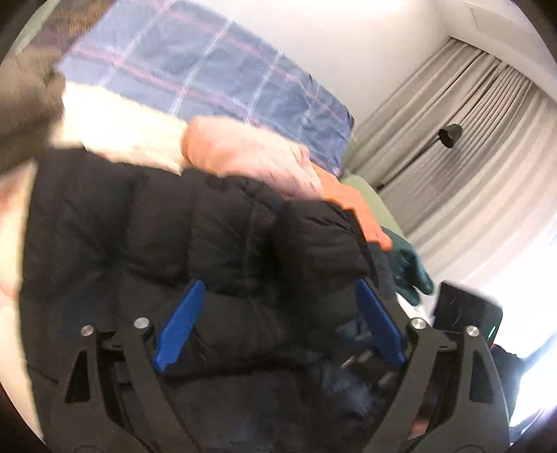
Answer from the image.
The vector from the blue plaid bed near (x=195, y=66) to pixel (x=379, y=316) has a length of 94.0 centimeters.
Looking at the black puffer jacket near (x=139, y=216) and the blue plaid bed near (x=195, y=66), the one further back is the blue plaid bed.
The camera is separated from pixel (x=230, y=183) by 23.5 centimeters.
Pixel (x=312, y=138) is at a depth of 108.4 centimeters.
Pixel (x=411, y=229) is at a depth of 113.7 centimeters.
